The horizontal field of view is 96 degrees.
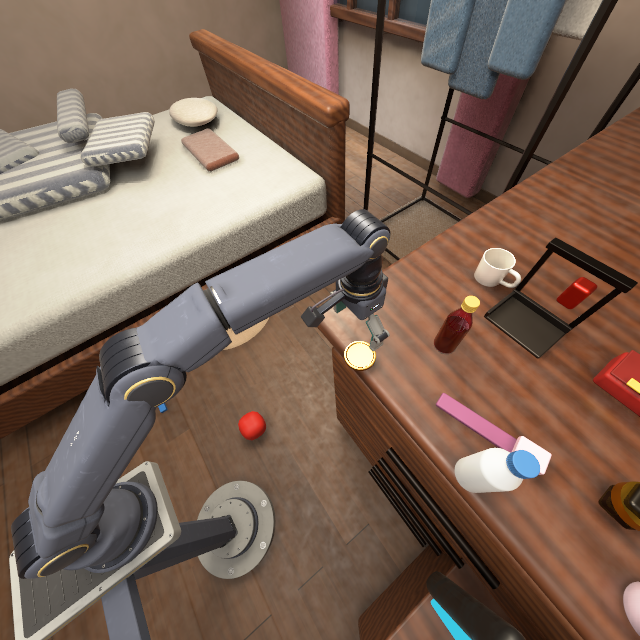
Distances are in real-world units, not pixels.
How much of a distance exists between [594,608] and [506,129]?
8.115 ft

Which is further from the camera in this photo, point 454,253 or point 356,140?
point 356,140

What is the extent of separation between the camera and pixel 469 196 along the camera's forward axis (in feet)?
7.67

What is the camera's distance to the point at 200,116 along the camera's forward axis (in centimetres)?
195.9

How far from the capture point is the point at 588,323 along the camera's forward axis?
702 millimetres

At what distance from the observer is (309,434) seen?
1.52 m

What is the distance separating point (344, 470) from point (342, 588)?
43.7 cm

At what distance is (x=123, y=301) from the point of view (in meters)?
1.44

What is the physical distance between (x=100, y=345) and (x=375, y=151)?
2.92 metres

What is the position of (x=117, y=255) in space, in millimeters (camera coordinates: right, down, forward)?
(-1022, -326, 1444)

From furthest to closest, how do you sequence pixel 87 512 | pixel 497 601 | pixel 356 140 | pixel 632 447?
1. pixel 356 140
2. pixel 497 601
3. pixel 632 447
4. pixel 87 512

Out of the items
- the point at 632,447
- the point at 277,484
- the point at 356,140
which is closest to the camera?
the point at 632,447

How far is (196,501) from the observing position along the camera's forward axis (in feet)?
4.58

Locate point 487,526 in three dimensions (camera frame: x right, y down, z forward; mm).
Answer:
(307, 378, 524)

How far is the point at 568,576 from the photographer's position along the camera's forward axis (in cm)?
46.5

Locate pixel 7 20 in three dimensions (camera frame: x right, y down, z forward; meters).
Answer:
(-2.433, -2.332, 2.228)

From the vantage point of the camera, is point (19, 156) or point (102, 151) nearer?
point (102, 151)

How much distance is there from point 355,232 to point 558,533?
2.034ft

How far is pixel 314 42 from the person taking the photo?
2799 millimetres

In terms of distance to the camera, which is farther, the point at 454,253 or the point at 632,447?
the point at 454,253

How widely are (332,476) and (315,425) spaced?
257 millimetres

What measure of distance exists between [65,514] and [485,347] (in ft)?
2.60

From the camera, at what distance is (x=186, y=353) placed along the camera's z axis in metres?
0.28
